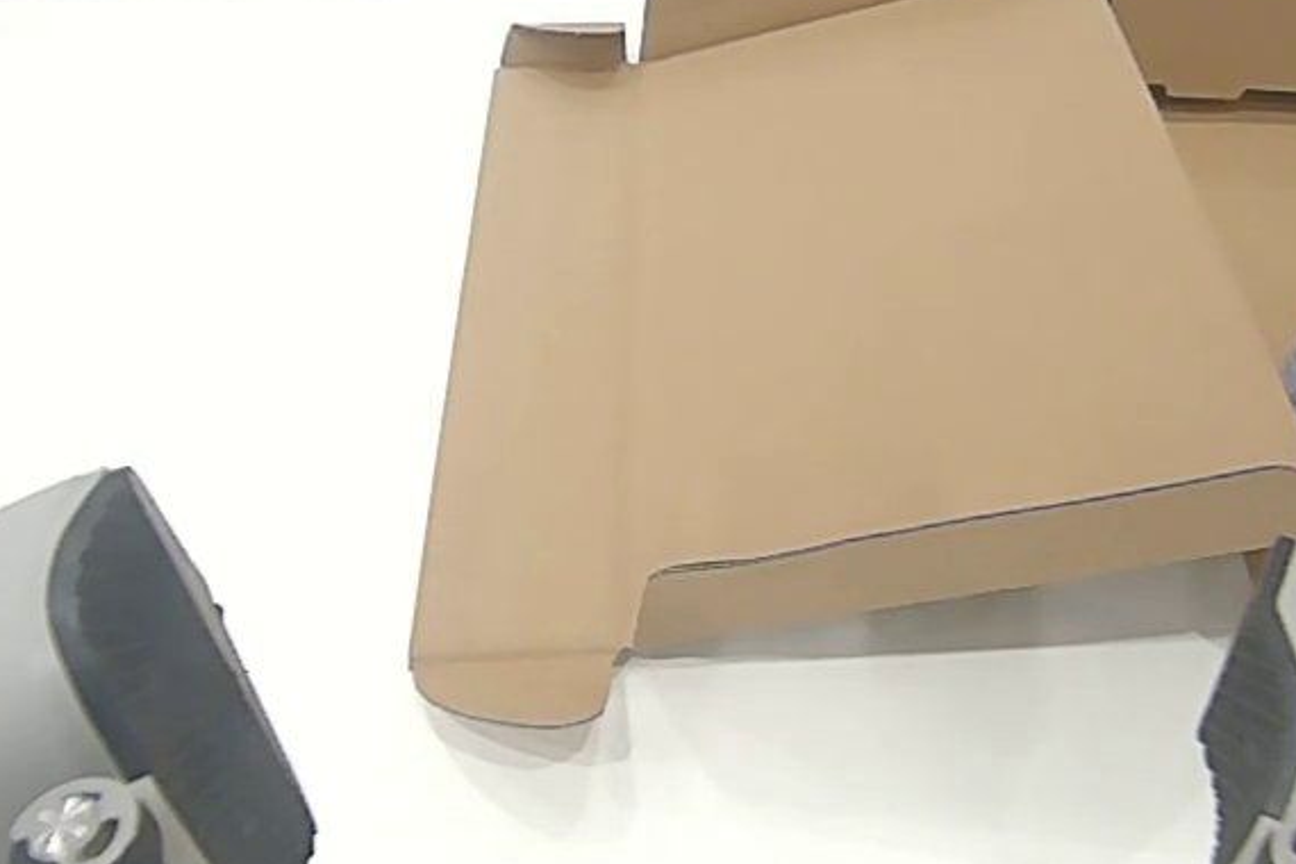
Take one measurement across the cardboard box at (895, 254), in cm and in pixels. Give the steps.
Real size ≈ 26.8 cm
Opposite edges: (452, 366), (1186, 182)
Apparent size = √((1186 - 452)² + (366 - 182)²) = 757 px
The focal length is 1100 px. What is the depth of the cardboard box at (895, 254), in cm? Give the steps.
Depth = focal length · real size / apparent size = 1100 · 26.8 / 757 = 38.9 cm
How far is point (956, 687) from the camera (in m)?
0.33
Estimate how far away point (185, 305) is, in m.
0.41
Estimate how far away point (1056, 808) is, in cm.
31.2
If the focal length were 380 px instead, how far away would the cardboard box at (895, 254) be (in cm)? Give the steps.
Depth = focal length · real size / apparent size = 380 · 26.8 / 757 = 13.5 cm
